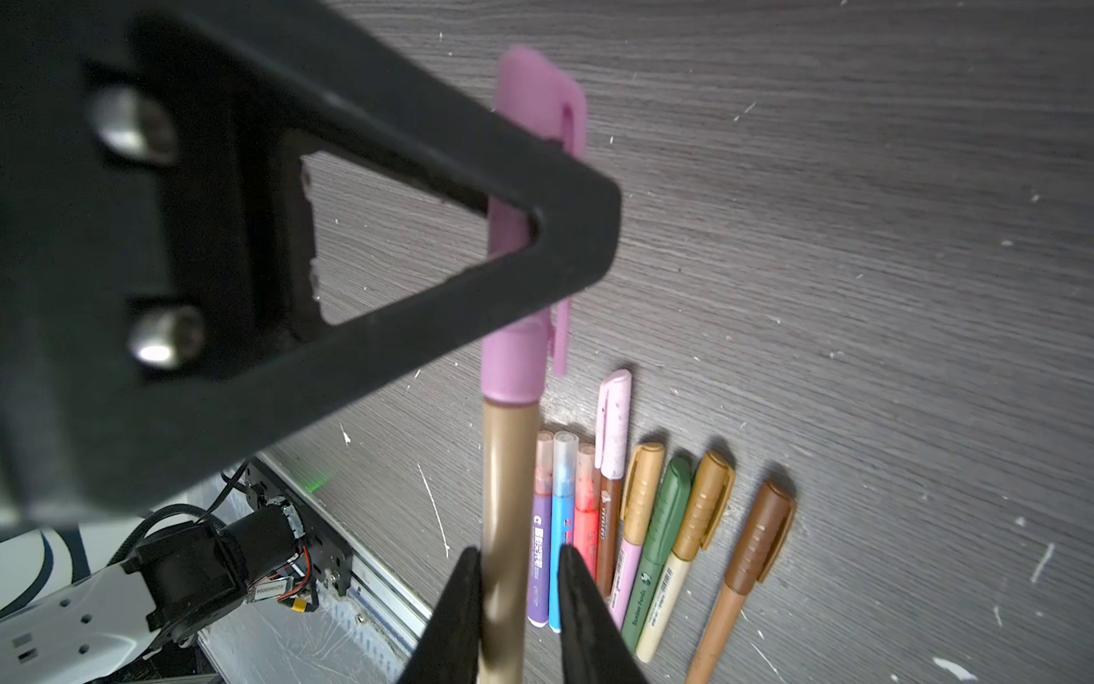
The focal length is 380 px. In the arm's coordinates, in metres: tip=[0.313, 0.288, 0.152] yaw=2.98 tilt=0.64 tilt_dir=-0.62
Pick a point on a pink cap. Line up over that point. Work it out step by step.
Pink cap: pixel (613, 404)
Where the gripper would land: (661, 399)
Offset right in the image: about -0.022 m
Offset up in the image: about -0.003 m
Image right, in the arm's axes = (cos(yaw), sin(yaw)) = (cos(2.98), sin(2.98)) = (-0.987, 0.161)
Image up, in the arm's axes = (-sin(yaw), cos(yaw)) = (-0.161, -0.987)
Move = offset right * image right + offset up * image up = -0.022 * (-0.987, 0.161) + (-0.003) * (-0.161, -0.987) = (0.022, -0.001) m
Target = tip + move = (0.313, 0.288) + (0.022, -0.001) = (0.335, 0.287) m
Length of the move = sqrt(0.022^2 + (-0.001)^2) = 0.022 m
Lined up before moving (within 0.02 m)? 0.022 >= 0.02, so no
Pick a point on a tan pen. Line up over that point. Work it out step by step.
Tan pen: pixel (769, 523)
Where the gripper would land: (661, 399)
Offset right in the image: about 0.055 m
Offset up in the image: about -0.045 m
Image right, in the arm's axes = (cos(yaw), sin(yaw)) = (cos(2.98), sin(2.98)) = (-0.987, 0.161)
Image up, in the arm's axes = (-sin(yaw), cos(yaw)) = (-0.161, -0.987)
Move = offset right * image right + offset up * image up = 0.055 * (-0.987, 0.161) + (-0.045) * (-0.161, -0.987) = (-0.047, 0.053) m
Target = tip + move = (0.313, 0.288) + (-0.047, 0.053) = (0.266, 0.341) m
Length of the move = sqrt((-0.047)^2 + 0.053^2) = 0.071 m
Lined up before moving (within 0.02 m)? 0.071 >= 0.02, so no
